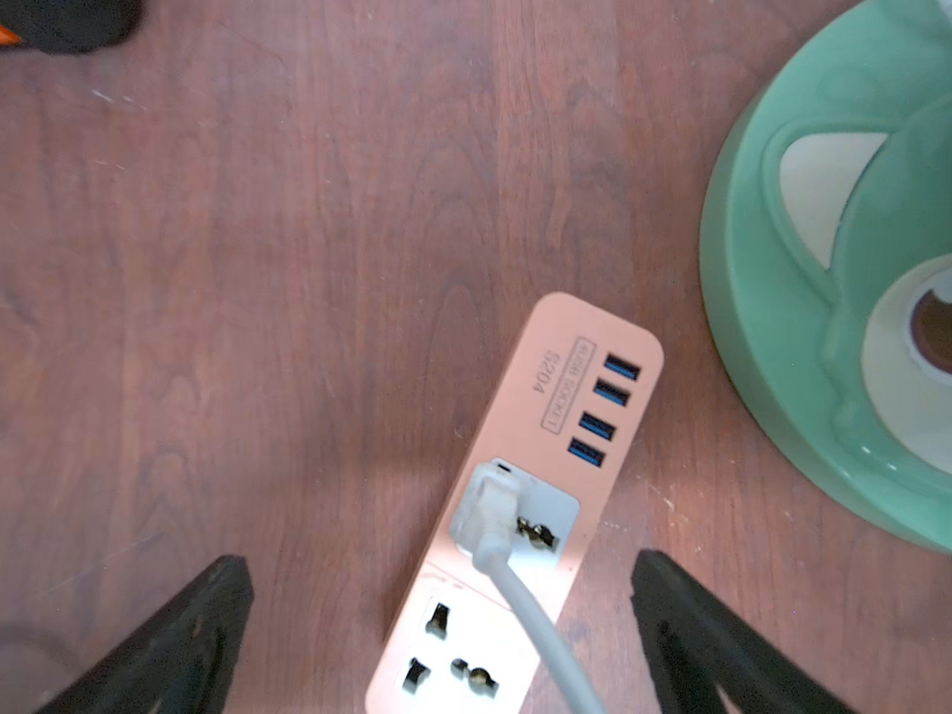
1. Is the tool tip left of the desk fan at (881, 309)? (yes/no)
Yes.
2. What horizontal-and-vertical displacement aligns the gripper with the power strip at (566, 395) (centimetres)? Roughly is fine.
The in-plane displacement between the gripper axis and the power strip at (566, 395) amounts to 4 cm right and 1 cm up.
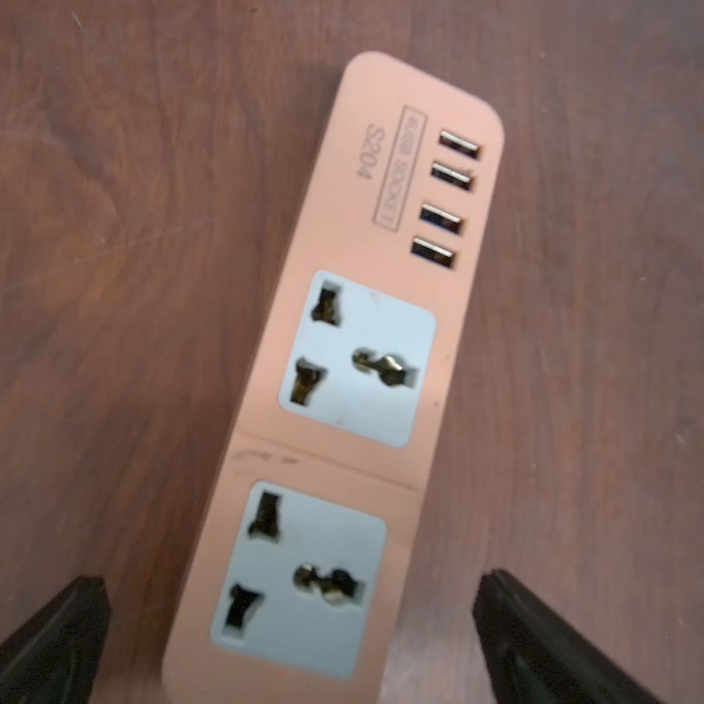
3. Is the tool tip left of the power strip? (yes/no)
Yes.
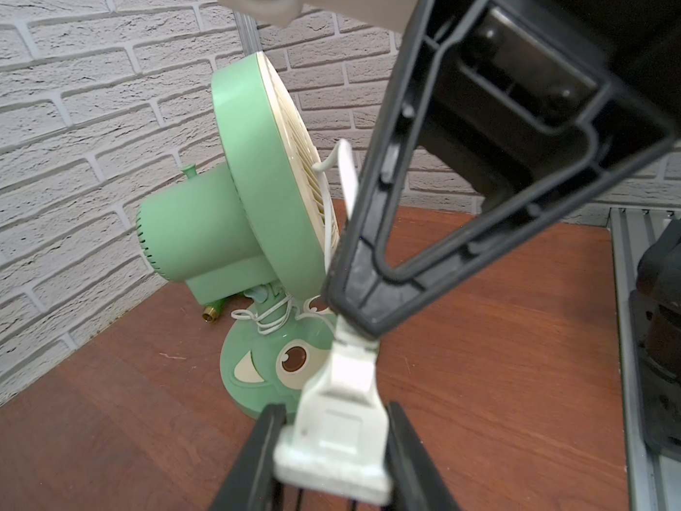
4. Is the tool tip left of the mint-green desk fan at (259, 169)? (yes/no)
No.
